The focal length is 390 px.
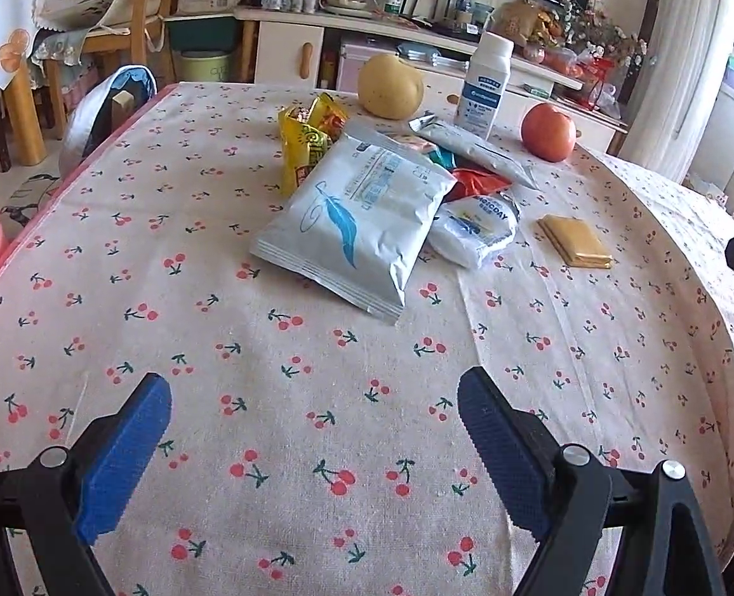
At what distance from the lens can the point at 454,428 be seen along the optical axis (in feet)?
0.58

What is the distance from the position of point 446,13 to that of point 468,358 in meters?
1.75

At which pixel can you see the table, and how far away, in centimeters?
(256, 490), 14.0 centimeters

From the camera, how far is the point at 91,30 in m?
0.83

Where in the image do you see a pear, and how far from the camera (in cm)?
(391,85), 39.4 cm

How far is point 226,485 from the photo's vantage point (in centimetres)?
13.8

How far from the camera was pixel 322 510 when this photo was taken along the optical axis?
0.14 metres

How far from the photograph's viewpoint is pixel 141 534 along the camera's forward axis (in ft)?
0.37

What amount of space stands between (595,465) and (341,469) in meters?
0.11

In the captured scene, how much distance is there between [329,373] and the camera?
0.610 ft

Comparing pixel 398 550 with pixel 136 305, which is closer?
pixel 398 550

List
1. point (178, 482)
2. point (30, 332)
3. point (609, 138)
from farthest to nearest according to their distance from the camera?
point (609, 138) → point (30, 332) → point (178, 482)

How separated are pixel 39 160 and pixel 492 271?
1.51 metres

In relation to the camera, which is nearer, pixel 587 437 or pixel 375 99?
pixel 587 437

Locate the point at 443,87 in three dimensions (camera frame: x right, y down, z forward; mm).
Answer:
(322, -808, 1342)

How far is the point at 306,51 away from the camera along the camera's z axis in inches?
47.96

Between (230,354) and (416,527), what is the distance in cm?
11.8

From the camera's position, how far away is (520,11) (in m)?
1.30

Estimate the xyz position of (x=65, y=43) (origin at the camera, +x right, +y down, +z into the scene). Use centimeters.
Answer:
(-101.5, -87.7, 81.6)

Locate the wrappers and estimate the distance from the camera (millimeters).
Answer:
(358, 217), 231 millimeters
